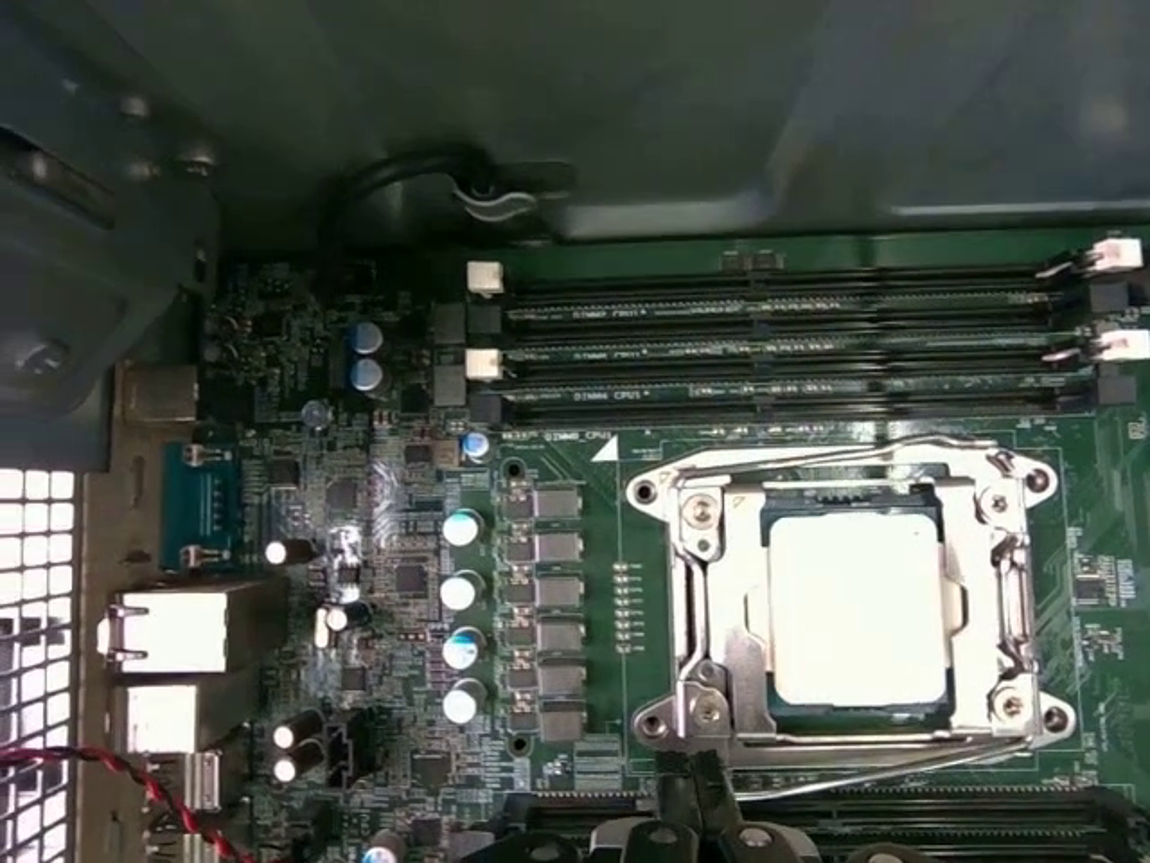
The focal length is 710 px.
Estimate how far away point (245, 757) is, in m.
0.171
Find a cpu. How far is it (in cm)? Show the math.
Location: (859, 604)
Edge pixels: (852, 511), (861, 706)
Apparent span = sqrt((861 - 852)^2 + (706 - 511)^2) = 195 px
True span ≈ 4.4 cm
Depth = focal length * true span / apparent span = 710 * 4.4 / 195 = 16.0 cm
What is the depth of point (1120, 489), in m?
0.170
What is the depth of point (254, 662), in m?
0.161
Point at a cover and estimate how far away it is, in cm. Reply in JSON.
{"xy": [710, 594], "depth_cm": 16.6}
